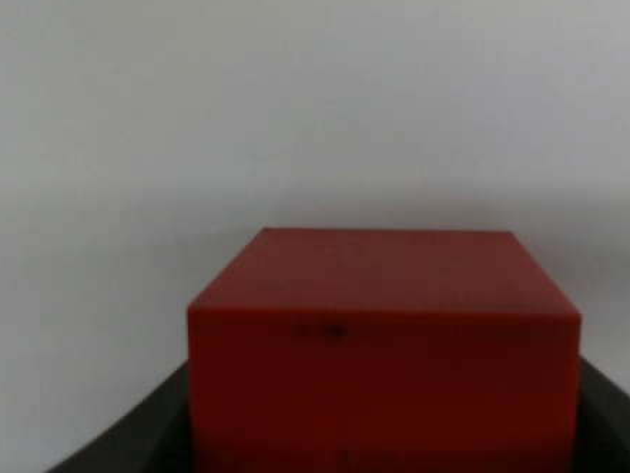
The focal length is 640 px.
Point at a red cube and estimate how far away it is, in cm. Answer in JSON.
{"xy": [382, 339], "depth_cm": 8.8}
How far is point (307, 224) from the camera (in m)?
0.13
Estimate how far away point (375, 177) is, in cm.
12.9
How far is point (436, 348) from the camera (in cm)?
8.9
